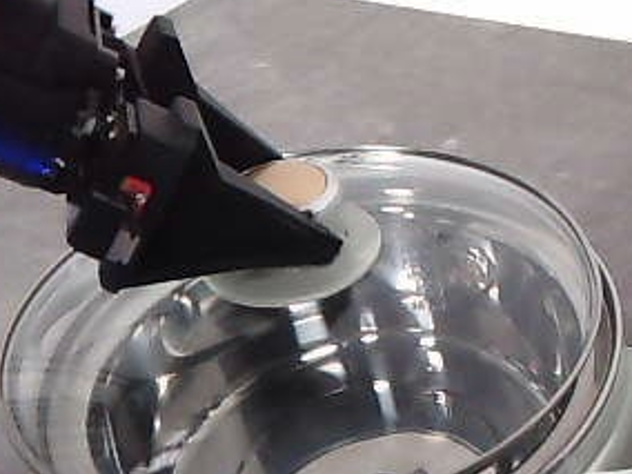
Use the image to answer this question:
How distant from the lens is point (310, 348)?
517mm

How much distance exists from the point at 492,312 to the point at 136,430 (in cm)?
17.1

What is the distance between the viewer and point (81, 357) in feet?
1.454

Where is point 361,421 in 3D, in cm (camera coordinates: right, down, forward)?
(2.3, 9.8, 52.7)

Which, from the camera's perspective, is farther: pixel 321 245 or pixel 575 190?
pixel 575 190

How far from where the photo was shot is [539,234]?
0.435 meters

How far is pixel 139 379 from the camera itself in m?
0.461

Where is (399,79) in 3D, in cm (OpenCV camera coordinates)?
(7.3, -13.8, 89.1)

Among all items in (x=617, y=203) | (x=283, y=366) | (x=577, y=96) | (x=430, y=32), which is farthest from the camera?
(x=430, y=32)

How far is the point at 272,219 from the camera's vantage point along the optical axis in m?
0.375

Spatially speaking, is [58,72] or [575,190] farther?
[575,190]

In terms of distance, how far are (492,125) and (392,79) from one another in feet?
0.433

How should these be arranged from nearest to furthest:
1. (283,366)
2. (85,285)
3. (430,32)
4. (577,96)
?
(85,285) < (283,366) < (577,96) < (430,32)

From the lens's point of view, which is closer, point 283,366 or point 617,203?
point 283,366

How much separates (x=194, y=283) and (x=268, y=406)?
0.081m

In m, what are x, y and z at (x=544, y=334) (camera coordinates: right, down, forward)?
(0.102, 0.044, 0.442)

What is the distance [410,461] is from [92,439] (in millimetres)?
170

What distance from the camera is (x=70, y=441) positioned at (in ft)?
1.333

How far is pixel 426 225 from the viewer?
0.482 metres

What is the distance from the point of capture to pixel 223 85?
941 millimetres

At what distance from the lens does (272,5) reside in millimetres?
1083

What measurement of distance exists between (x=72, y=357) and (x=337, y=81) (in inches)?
20.42

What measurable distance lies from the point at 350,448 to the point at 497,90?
0.414 meters
